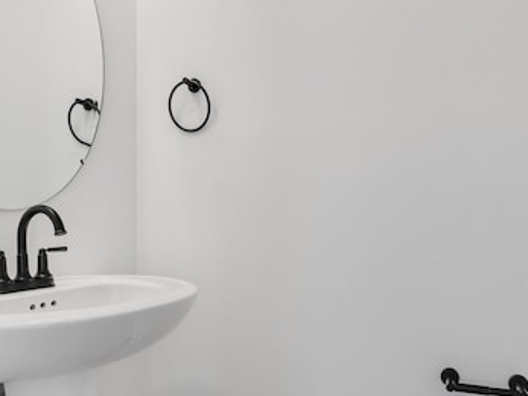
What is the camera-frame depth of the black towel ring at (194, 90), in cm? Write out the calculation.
Edges: (189, 77), (189, 134)
Physical size parallel to the image plane ≈ 19.4 cm
Size in pixels = 134 − 77 = 57 px
Focal length ≈ 390 px
Depth = focal length × physical size / size in pixels = 390 × 19.4 / 57 = 132.7 cm
